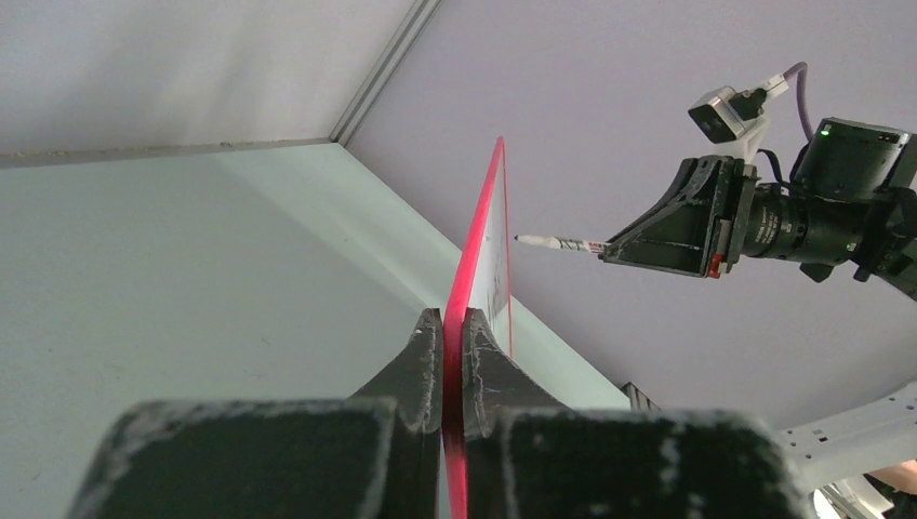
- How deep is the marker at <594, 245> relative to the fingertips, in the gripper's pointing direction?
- 18.6 cm
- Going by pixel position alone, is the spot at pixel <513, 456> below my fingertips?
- yes
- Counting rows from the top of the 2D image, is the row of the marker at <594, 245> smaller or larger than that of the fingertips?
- smaller
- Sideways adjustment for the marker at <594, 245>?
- right: 11.6 cm
